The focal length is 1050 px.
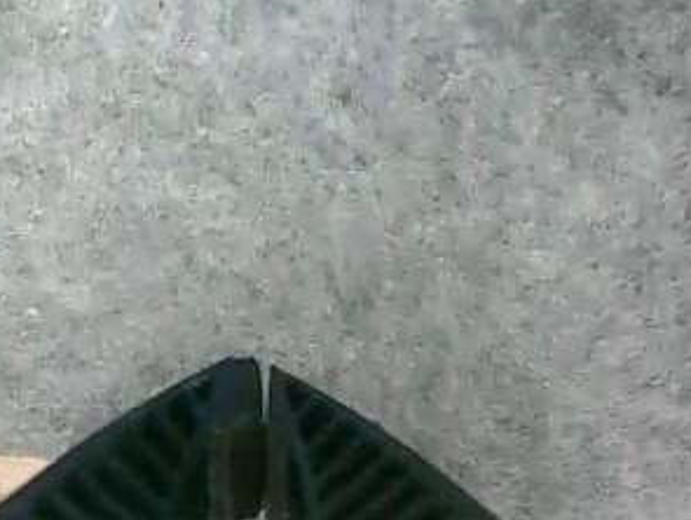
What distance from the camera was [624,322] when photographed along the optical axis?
211mm

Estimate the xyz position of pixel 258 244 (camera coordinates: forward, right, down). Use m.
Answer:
(0.210, -0.017, -0.003)

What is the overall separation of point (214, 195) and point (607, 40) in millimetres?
79

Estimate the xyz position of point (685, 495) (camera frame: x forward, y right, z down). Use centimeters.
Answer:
(23.2, 7.3, 5.1)

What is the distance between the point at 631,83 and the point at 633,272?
0.132 feet

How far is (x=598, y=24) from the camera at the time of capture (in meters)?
0.178

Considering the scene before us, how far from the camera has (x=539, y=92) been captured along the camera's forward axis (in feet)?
0.608

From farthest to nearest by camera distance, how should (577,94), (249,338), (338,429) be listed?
(249,338)
(577,94)
(338,429)

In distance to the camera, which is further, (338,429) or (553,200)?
(553,200)

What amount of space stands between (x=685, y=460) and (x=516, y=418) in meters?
0.037

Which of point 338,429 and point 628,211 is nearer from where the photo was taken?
point 338,429

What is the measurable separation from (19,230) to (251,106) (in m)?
0.056

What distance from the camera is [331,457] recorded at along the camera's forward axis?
11.6 centimetres

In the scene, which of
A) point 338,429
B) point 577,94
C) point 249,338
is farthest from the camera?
point 249,338

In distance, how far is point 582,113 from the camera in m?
0.187

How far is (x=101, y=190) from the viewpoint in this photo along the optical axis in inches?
8.16

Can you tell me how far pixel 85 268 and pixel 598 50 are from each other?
11.0cm

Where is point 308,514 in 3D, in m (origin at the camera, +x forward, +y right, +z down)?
(0.109, -0.004, 0.026)

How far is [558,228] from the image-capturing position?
201 mm

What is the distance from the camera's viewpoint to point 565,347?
0.215m

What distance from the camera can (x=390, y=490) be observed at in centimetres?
11.0
